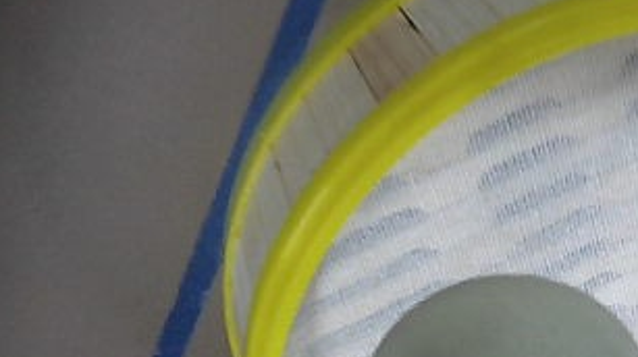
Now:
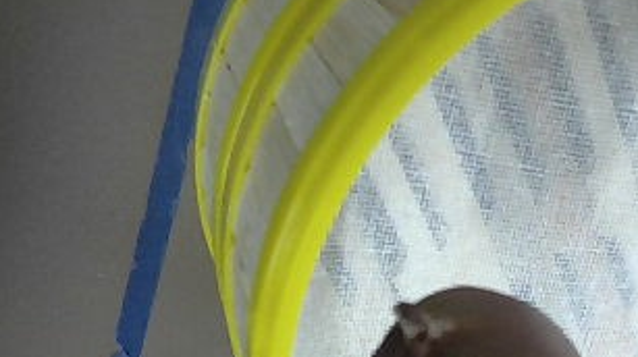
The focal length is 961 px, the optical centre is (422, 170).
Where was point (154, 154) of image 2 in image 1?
[191, 247]
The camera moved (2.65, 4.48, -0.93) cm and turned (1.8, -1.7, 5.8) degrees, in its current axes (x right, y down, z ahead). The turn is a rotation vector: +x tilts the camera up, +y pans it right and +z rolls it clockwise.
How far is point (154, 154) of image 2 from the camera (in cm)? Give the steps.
Match in image 1: (191, 247)
Lens distortion: small
Corrected for the turn = (191, 247) rotated by (-1.8, 1.7, -5.8) degrees = (231, 298)
Parallax in y = 298 - 154 = 144 px
Pixels from centre = 298 - 170 = 128 px
Depth = (focal length · move down - pixels from centre · move ahead) / parallax = (961 · 4.48 - 128 · (-0.93)) / 144 = (4305.28 - (-119.04)) / 144 = 4424.32 / 144 = 30.7 cm
